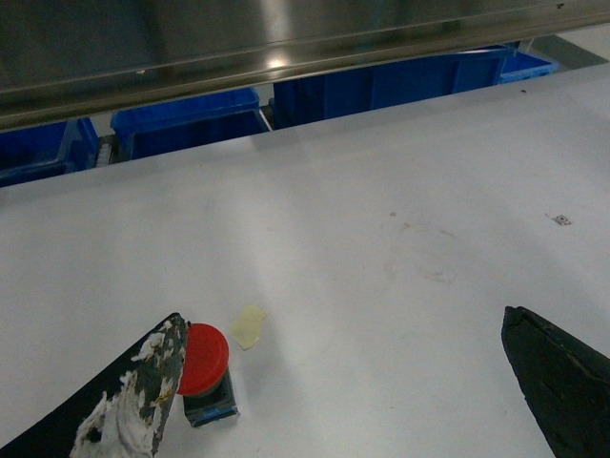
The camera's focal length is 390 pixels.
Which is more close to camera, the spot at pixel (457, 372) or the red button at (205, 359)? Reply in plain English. The red button at (205, 359) is closer.
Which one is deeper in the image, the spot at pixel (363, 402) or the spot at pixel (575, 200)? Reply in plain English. That's the spot at pixel (575, 200).
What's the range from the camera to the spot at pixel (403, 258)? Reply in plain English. It's 0.330 m away.
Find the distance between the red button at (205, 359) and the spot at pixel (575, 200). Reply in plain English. About 0.376 m apart.
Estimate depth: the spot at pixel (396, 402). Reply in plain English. Looks like 0.253 m.
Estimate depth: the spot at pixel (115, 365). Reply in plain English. The depth is 0.077 m.
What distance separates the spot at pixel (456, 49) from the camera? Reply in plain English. Depth: 0.416 m.
